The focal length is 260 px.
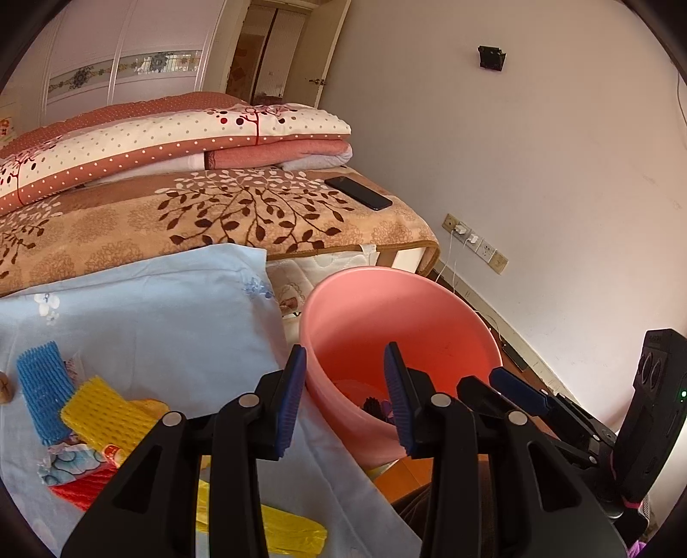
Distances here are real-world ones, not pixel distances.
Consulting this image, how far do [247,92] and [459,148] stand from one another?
9.203ft

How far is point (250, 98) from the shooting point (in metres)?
2.566

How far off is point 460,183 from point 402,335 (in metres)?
1.173

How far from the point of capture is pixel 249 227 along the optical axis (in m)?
0.381

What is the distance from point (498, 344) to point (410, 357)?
3.120 feet

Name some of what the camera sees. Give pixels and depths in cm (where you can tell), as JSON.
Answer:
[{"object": "black phone", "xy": [358, 193], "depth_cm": 55.1}, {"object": "yellow foam net", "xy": [100, 419]}, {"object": "pink bucket", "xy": [399, 318], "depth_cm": 35.6}, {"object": "light blue cloth", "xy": [141, 318], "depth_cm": 21.3}, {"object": "leaf-patterned blanket", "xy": [240, 214], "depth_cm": 38.7}, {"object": "yellow wrapper", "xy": [278, 530]}]

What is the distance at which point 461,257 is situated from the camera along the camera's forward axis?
4.263 ft

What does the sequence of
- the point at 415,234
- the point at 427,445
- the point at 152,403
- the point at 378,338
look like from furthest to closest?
the point at 415,234 → the point at 378,338 → the point at 152,403 → the point at 427,445

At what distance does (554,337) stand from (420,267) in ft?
2.900

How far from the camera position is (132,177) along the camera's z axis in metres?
0.388

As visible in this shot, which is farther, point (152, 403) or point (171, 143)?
point (171, 143)

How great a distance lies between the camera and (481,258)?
47.51 inches

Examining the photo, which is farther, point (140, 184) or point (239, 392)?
point (140, 184)

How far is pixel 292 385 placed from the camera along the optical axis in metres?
0.091

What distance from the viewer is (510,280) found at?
1089mm

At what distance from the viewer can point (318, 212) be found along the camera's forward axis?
17.92 inches

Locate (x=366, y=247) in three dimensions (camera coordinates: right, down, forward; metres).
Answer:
(0.040, -0.064, 0.473)

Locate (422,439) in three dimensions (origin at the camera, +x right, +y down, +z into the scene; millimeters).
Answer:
(23, 45, 65)
